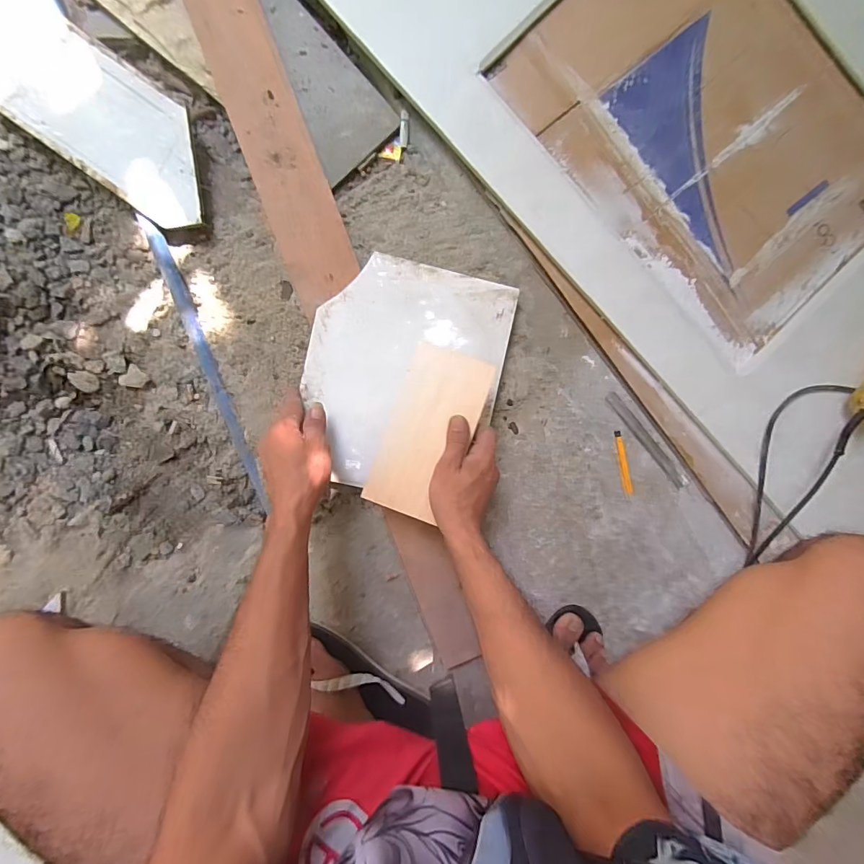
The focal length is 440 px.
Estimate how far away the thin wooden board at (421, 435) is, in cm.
52.3
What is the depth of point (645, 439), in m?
0.632
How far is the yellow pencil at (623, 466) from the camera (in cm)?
63.6
